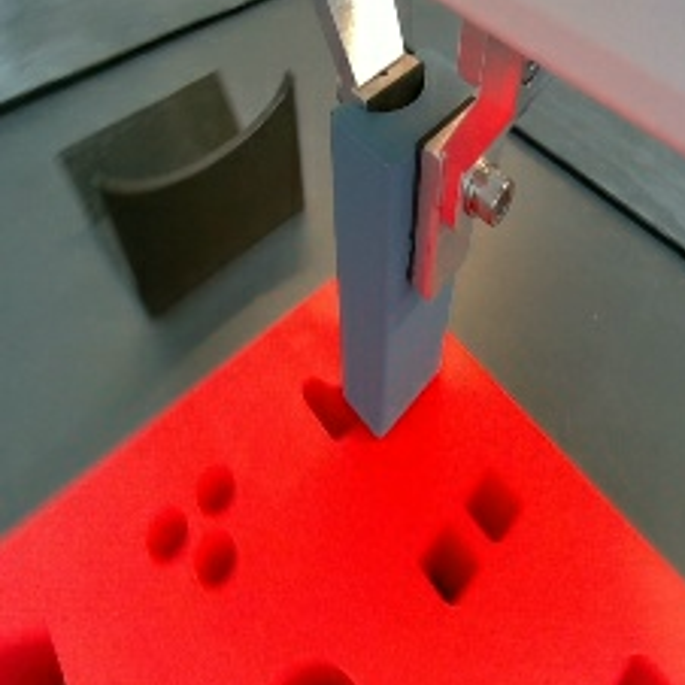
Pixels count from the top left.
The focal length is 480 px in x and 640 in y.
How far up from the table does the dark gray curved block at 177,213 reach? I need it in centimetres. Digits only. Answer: 6.5
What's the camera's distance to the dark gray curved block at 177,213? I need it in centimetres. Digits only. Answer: 26.3
